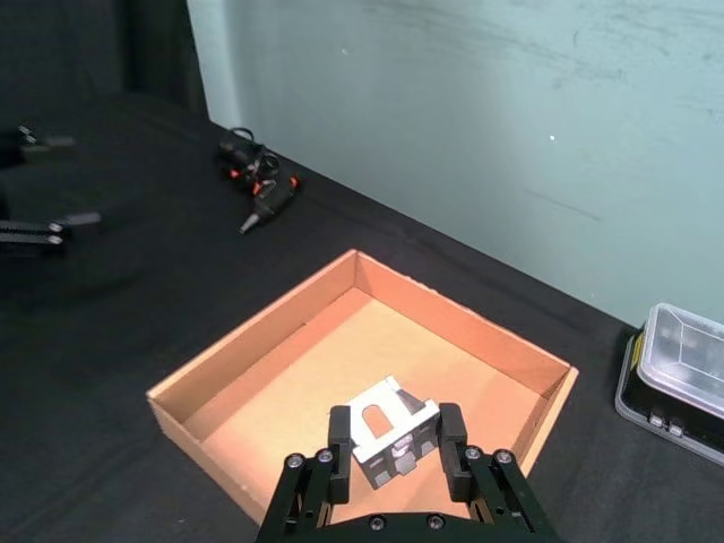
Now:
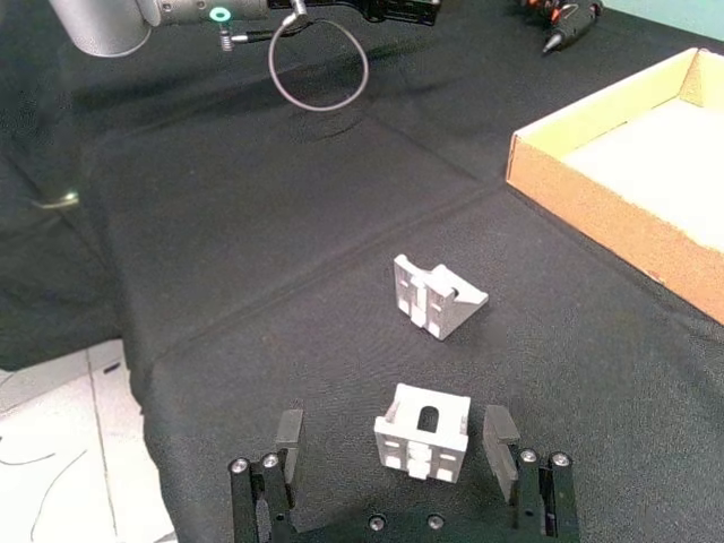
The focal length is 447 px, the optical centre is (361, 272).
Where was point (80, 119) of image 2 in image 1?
out of view
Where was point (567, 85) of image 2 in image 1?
[258, 274]
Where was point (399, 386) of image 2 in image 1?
out of view
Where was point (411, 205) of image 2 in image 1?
[28, 494]
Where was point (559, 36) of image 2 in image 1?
[256, 216]
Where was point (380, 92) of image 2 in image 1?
[46, 296]
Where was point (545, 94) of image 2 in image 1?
[234, 288]
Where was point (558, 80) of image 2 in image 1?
[251, 268]
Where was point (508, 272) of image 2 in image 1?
out of view
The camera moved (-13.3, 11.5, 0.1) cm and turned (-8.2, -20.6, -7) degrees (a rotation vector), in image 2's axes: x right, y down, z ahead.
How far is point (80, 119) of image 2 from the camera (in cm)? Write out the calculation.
In image 1: out of view, so can't triangulate
Depth by eye: about 44.0 cm
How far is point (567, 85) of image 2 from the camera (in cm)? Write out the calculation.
In image 1: (258, 274)
Lens distortion: small
Corrected for the turn = (258, 274) rotated by (8.2, 20.6, 7) degrees = (425, 207)
Parallax in x = 425 - 567 = -142 px
Pixels from centre = 425 - 361 = 64 px
Depth = (focal length * move right - pixels from centre * move ahead) / parallax = (447 * (-13.3) - 64 * 0.1) / (-142) = (-5945.1 - 6.4) / (-142) = -5951.5 / (-142) = 41.9 cm
